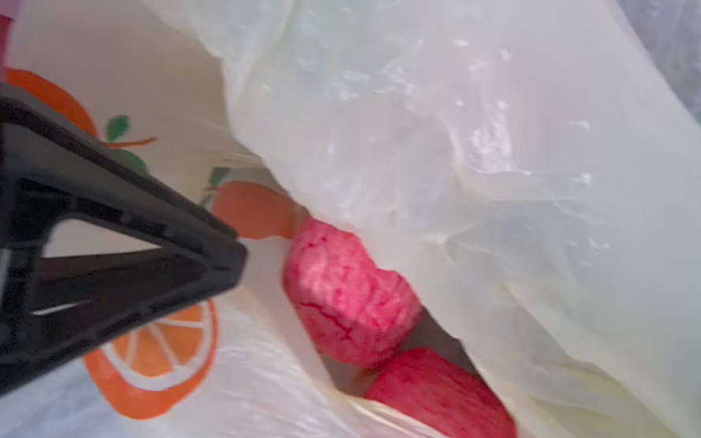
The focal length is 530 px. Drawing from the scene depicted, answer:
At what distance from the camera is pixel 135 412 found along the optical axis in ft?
0.694

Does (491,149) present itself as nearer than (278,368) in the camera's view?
Yes

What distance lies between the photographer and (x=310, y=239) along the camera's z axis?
227 millimetres

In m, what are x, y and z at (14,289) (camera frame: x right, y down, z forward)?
(-0.081, 0.016, 0.147)

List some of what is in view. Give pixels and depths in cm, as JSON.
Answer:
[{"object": "red apple", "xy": [443, 394], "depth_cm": 21.4}]

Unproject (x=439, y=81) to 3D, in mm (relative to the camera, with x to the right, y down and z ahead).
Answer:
(29, -41, 166)

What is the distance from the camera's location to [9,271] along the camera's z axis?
143 mm

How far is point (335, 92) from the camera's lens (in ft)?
0.571

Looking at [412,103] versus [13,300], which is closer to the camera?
[13,300]

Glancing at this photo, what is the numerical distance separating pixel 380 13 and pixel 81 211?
99mm

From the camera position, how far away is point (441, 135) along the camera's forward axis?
168 mm

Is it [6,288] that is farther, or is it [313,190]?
[313,190]

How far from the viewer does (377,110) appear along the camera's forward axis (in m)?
0.173

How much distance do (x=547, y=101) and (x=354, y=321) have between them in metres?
0.112

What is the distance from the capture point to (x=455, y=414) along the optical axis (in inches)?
8.21

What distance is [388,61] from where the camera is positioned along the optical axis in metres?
0.169

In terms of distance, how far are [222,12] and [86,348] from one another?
0.330 ft

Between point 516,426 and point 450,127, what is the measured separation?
112 mm
